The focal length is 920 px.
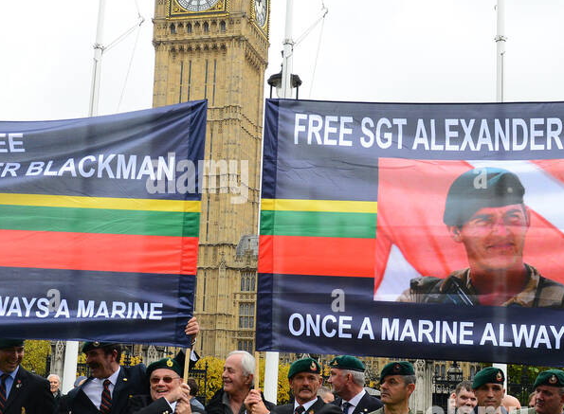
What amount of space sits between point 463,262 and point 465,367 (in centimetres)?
7075

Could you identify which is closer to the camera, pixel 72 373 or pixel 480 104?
pixel 480 104

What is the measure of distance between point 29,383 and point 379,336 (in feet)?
9.88

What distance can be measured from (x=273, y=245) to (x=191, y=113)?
1417 millimetres

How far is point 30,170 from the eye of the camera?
822 centimetres

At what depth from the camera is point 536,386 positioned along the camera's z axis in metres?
8.60

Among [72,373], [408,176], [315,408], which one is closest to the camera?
[315,408]

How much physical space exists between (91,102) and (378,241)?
761 centimetres

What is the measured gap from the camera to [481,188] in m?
8.36

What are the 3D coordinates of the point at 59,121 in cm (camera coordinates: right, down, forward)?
(-208, -80, 848)

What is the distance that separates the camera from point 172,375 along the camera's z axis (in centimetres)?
688

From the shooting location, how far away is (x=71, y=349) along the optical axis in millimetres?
11346

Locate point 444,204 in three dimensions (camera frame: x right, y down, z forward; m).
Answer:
(1.42, -0.02, 8.32)

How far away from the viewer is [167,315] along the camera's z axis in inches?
308

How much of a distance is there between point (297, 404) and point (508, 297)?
2090 mm

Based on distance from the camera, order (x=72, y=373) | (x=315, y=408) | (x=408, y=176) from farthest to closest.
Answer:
(x=72, y=373)
(x=408, y=176)
(x=315, y=408)

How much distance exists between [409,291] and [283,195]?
141 cm

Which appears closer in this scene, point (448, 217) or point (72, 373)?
point (448, 217)

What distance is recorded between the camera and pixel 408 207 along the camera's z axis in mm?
8367

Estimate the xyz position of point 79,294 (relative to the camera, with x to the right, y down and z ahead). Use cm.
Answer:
(-176, 76, 787)

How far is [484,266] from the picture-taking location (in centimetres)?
814

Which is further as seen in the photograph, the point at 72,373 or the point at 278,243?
the point at 72,373

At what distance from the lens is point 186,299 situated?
7937 millimetres
